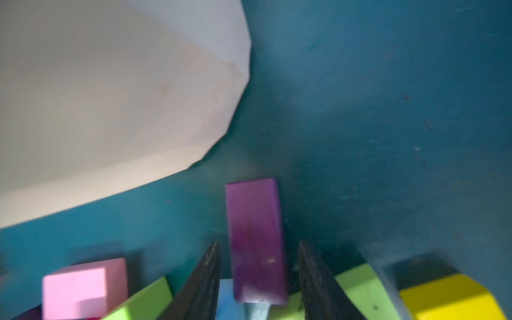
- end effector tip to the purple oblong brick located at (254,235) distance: 0.9 centimetres
